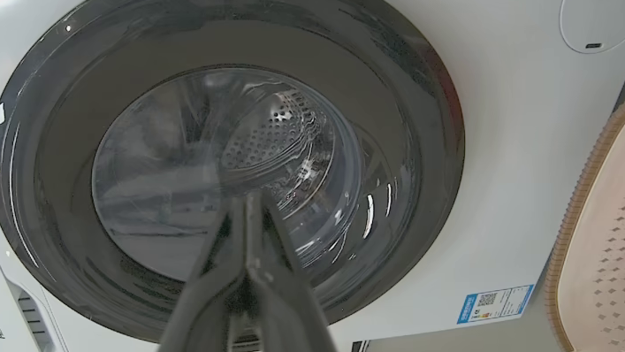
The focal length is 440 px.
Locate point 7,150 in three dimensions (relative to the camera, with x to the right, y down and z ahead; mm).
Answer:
(-270, -20, 343)

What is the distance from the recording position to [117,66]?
32.5 centimetres

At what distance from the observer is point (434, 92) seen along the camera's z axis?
39.5cm

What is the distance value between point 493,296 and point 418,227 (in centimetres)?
23.8

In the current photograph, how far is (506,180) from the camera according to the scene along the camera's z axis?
52.9 centimetres

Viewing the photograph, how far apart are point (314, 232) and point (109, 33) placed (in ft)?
1.096

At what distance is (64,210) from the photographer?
1.342 ft

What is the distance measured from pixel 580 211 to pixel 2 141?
1.704ft

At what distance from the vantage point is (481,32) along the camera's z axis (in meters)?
0.409

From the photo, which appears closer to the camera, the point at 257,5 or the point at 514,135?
the point at 257,5

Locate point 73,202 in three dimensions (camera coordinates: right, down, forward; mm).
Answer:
(-242, 29, 410)

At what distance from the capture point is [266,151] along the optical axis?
0.483m

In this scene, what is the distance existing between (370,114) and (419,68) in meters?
0.059

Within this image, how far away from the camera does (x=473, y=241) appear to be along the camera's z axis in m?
0.582

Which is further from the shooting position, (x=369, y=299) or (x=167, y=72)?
(x=369, y=299)

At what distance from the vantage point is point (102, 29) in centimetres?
30.0

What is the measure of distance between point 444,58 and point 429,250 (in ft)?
0.845

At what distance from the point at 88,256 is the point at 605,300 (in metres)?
0.527

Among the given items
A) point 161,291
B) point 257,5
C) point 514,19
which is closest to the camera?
point 257,5

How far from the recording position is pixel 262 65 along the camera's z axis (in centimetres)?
35.3

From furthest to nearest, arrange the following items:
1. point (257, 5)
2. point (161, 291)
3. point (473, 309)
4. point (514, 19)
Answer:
point (473, 309) > point (161, 291) > point (514, 19) > point (257, 5)

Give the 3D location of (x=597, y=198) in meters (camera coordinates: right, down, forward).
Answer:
(0.248, 0.019, 0.418)

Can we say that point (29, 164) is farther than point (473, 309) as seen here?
No
